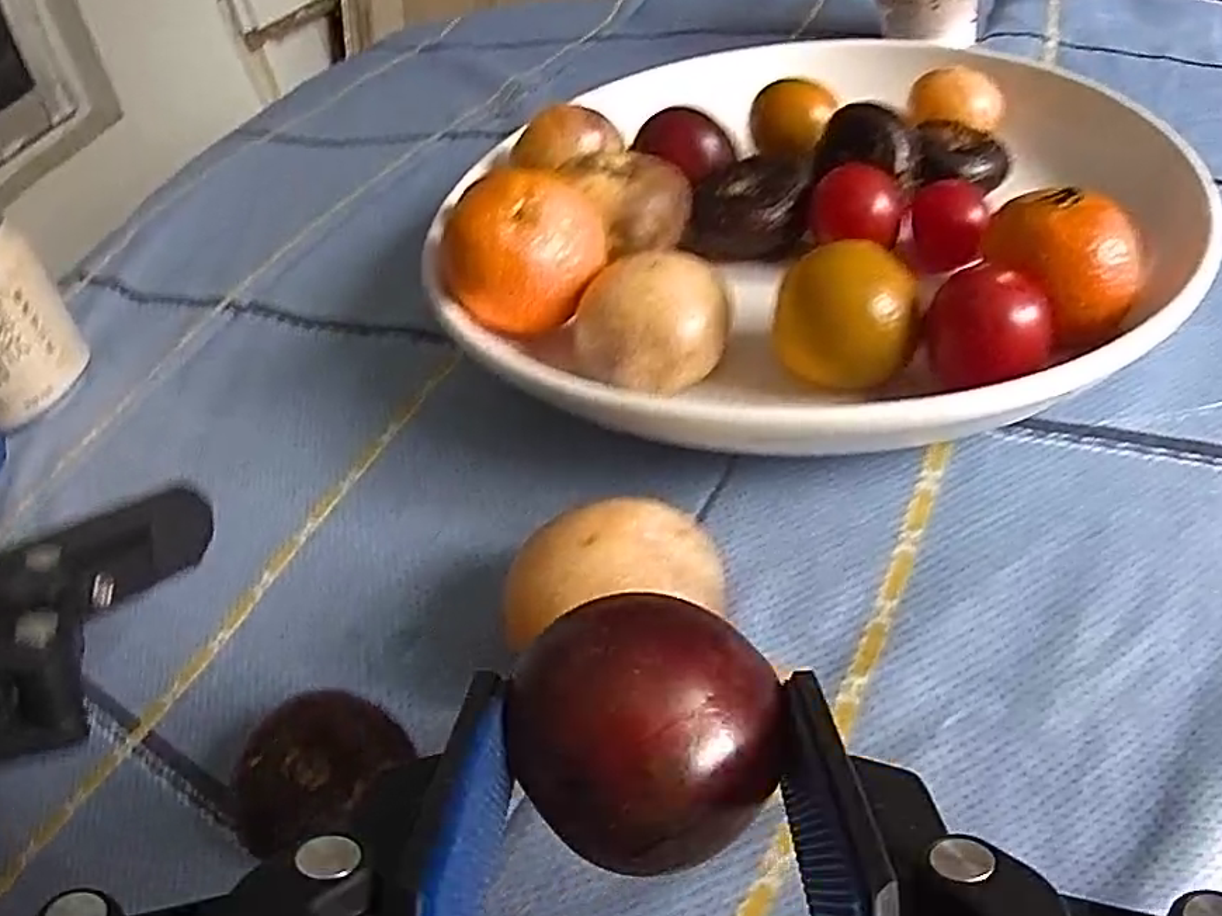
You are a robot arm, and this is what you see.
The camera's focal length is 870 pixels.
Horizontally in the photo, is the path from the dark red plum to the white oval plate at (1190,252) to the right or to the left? right
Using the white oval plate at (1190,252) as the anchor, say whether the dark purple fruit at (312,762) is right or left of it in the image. left
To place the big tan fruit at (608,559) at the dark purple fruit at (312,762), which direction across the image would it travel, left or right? left
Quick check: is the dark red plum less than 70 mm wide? yes
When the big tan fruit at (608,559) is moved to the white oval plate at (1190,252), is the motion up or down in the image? up
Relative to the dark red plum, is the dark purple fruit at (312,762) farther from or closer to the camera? farther
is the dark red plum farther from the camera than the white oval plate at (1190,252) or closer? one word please closer
